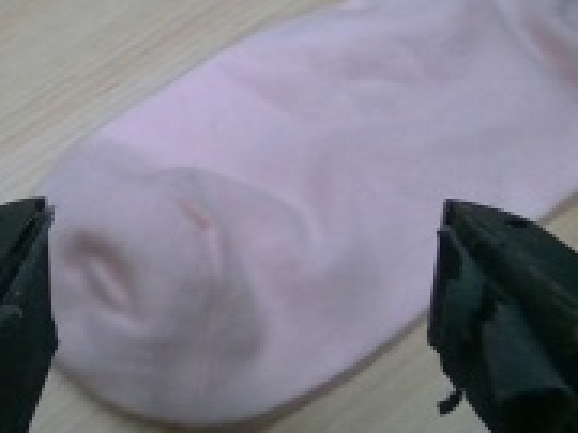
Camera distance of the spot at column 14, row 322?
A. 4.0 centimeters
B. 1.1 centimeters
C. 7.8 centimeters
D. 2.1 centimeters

C.

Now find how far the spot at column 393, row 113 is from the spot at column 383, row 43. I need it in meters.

0.023 meters

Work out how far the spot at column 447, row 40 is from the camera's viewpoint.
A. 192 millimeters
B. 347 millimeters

A.

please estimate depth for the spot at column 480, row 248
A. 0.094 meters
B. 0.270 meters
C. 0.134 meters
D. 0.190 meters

A.

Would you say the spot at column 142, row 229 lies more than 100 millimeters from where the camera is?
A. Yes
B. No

A.

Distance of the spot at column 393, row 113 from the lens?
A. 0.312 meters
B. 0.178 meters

B.

